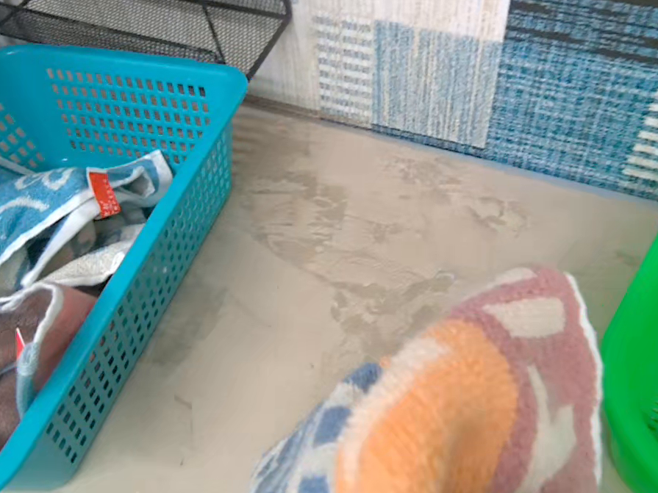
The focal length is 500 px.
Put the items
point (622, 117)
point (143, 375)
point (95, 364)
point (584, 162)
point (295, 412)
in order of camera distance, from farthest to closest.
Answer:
1. point (584, 162)
2. point (622, 117)
3. point (143, 375)
4. point (295, 412)
5. point (95, 364)

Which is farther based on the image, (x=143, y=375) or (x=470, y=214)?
(x=470, y=214)

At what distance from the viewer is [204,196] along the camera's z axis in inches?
16.75

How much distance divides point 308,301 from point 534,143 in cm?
28.4

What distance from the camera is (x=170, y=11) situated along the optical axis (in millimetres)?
584

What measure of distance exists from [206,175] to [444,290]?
0.703ft

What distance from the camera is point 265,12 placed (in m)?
0.530

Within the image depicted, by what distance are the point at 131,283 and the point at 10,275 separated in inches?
4.03

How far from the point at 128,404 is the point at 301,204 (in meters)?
0.218

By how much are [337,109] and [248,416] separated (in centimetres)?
35.3

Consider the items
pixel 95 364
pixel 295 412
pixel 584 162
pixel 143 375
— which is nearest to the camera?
pixel 95 364

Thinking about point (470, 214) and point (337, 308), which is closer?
point (337, 308)

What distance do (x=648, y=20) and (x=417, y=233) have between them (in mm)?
251

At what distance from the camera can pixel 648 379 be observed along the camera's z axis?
33.2 cm

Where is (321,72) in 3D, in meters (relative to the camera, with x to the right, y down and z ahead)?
(-0.005, -0.182, 0.564)

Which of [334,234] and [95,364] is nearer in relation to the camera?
[95,364]

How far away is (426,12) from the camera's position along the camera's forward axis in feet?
1.532

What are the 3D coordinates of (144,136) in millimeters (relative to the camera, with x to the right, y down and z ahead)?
(-178, -101, 515)

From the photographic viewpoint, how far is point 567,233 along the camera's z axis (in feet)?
1.415

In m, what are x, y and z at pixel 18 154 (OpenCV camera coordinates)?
(-0.303, -0.085, 0.533)

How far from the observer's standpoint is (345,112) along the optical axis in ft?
1.911

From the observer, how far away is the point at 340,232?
46.1 cm

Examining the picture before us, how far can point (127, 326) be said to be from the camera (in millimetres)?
355
